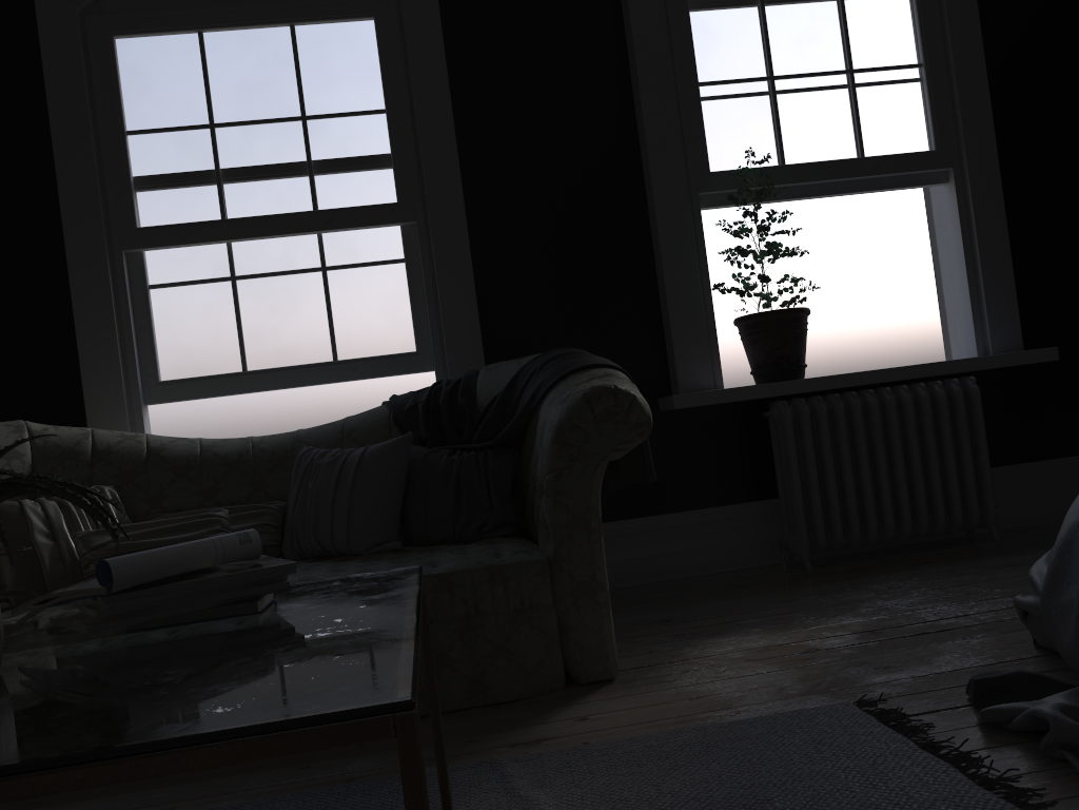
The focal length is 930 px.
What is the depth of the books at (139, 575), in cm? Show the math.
Edges: (23, 612), (261, 547)
True span ≈ 44.0 cm
Span in pixels = √((261 − 23)² + (612 − 547)²) = 247 px
Distance = focal length × true span ÷ span in pixels = 930 × 44.0 ÷ 247 = 165.7 cm
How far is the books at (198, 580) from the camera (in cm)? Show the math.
Edges: (100, 598), (296, 566)
True span ≈ 35.9 cm
Span in pixels = √((296 − 100)² + (598 − 566)²) = 199 px
Distance = focal length × true span ÷ span in pixels = 930 × 35.9 ÷ 199 = 167.8 cm
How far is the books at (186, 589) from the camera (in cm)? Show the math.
Edges: (100, 605), (296, 566)
True span ≈ 36.1 cm
Span in pixels = √((296 − 100)² + (605 − 566)²) = 200 px
Distance = focal length × true span ÷ span in pixels = 930 × 36.1 ÷ 200 = 167.9 cm
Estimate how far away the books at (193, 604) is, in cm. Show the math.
Edges: (96, 615), (285, 590)
True span ≈ 34.6 cm
Span in pixels = √((285 − 96)² + (615 − 590)²) = 191 px
Distance = focal length × true span ÷ span in pixels = 930 × 34.6 ÷ 191 = 168.5 cm
